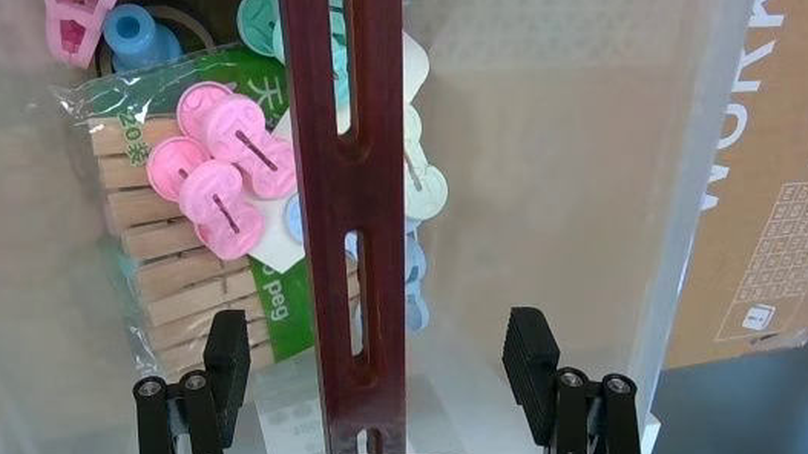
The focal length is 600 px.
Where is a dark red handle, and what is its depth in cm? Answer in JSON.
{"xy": [339, 174], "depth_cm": 10.7}
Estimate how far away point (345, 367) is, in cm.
13.0
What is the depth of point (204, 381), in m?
0.154
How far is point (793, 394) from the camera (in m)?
1.399
